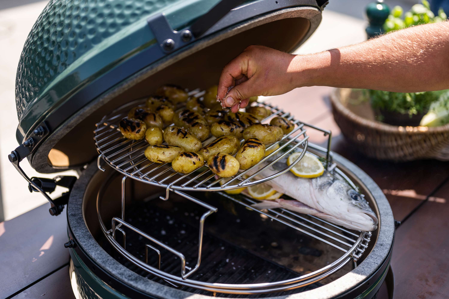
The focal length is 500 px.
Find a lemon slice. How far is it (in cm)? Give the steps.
Position in the image: (305, 166)
Endpoints: (287, 160), (323, 171)
Apparent size = √((323 - 287)² + (171 - 160)²) = 38 px
Physical size ≈ 5.7 cm
Distance = focal length · physical size / apparent size = 500 · 5.7 / 38 = 75.0 cm
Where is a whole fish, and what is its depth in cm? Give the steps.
Position in the image: (320, 198)
Endpoints: (251, 171), (376, 218)
Apparent size = √((376 - 251)² + (218 - 171)²) = 134 px
Physical size ≈ 19.2 cm
Distance = focal length · physical size / apparent size = 500 · 19.2 / 134 = 71.6 cm
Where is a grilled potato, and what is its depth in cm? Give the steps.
Position in the image: (221, 147)
Endpoints: (199, 153), (239, 141)
Apparent size = √((239 - 199)² + (153 - 141)²) = 42 px
Physical size ≈ 5.6 cm
Distance = focal length · physical size / apparent size = 500 · 5.6 / 42 = 66.7 cm
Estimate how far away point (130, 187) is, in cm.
87.9
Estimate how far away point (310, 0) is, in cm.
61.3
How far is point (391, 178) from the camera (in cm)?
95.4
